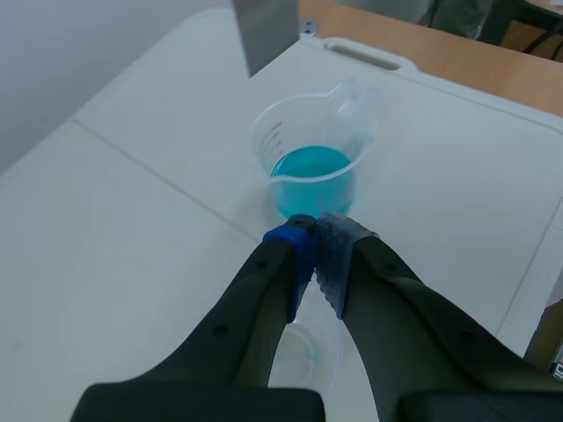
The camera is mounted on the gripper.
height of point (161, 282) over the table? 0.0 in.
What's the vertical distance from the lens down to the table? 11.4 in.
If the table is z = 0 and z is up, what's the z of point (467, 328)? 8.3 in.
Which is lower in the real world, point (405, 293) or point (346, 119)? Point (346, 119).
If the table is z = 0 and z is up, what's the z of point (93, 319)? 0.0 in.
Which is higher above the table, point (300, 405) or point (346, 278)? Point (300, 405).
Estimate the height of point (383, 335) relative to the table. 7.6 in.
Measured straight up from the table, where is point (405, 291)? 8.1 in.
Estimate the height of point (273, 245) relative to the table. 7.6 in.
